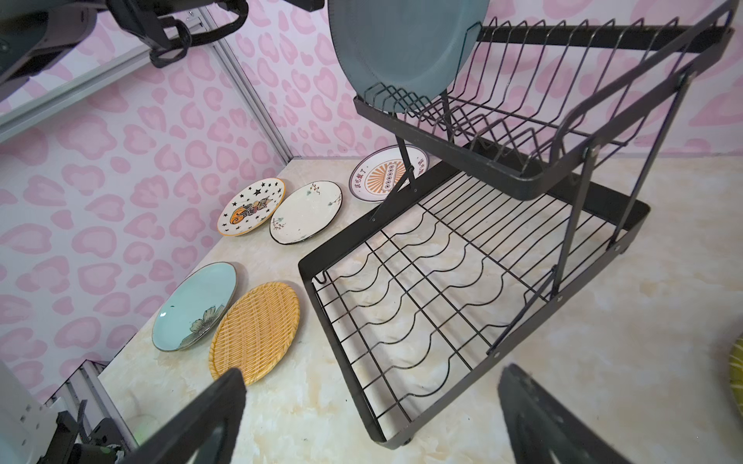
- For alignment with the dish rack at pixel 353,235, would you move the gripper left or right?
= left
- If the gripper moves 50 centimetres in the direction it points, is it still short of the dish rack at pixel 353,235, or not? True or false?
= false
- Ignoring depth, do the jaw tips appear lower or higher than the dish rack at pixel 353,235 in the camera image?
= lower
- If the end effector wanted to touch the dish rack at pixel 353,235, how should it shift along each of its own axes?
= left by 2.4 centimetres / down by 13.3 centimetres / forward by 36.7 centimetres
